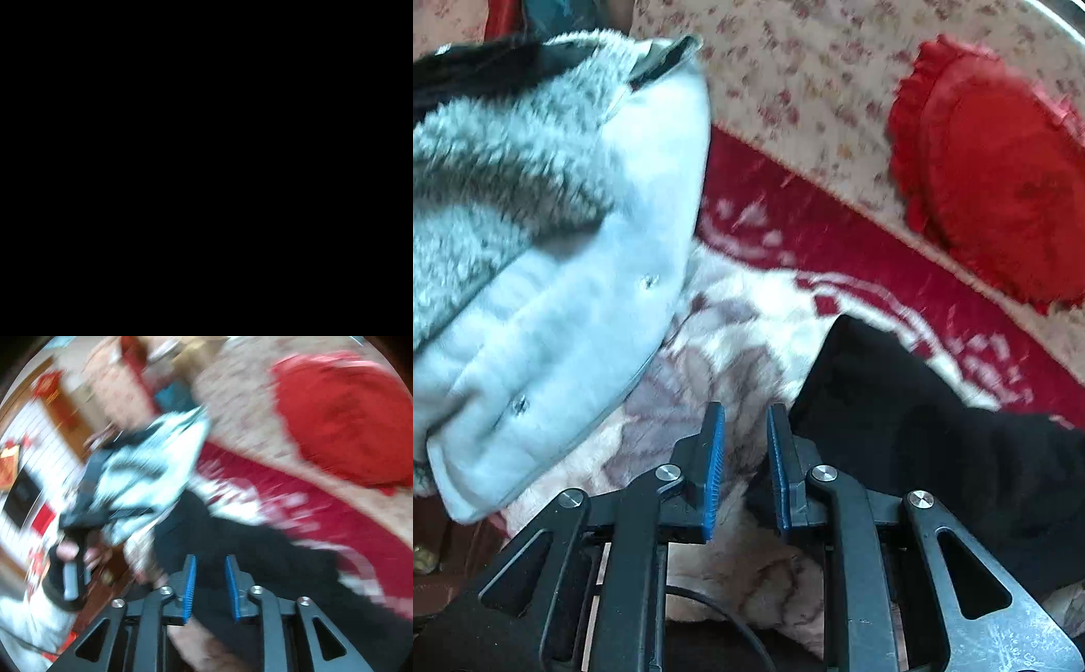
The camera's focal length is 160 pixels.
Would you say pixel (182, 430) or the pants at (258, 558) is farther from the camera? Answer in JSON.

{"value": "pixel (182, 430)"}

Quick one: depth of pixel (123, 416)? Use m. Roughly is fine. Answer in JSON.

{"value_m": 1.09}

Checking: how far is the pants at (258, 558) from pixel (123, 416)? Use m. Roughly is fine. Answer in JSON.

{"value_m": 1.59}

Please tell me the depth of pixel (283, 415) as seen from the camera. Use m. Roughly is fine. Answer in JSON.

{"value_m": 0.30}

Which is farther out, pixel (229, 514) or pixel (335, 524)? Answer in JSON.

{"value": "pixel (229, 514)"}

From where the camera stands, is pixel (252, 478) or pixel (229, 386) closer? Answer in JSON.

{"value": "pixel (252, 478)"}

